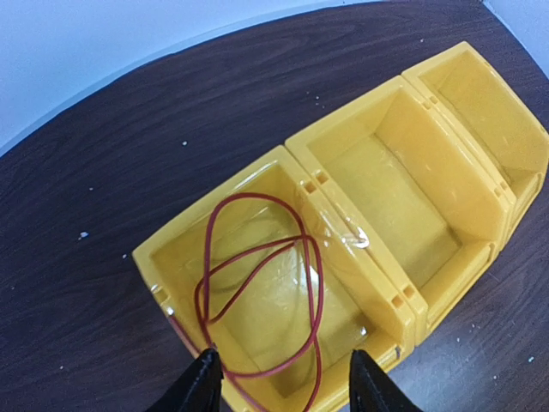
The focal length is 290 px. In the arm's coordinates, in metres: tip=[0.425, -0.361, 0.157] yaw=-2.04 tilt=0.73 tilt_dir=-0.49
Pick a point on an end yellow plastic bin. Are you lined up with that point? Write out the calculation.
End yellow plastic bin: at (263, 330)
Going straight down, the gripper lands at: (280, 329)
Error right in the picture ≈ -0.013 m
Error up in the picture ≈ 0.000 m
Picture right, in the arm's axes = (cos(yaw), sin(yaw)) = (cos(-2.04), sin(-2.04)) = (-0.452, -0.892)
Picture up, in the arm's axes = (-sin(yaw), cos(yaw)) = (0.892, -0.452)
Move = error right × picture right + error up × picture up = -0.013 × (-0.452, -0.892) + 0.000 × (0.892, -0.452) = (0.006, 0.012) m
Target = tip + move = (0.425, -0.361) + (0.006, 0.012) = (0.431, -0.349) m
Distance to move = √(0.006² + 0.012²) = 0.013 m
Lined up (within 0.02 m)? 0.013 < 0.02, so yes
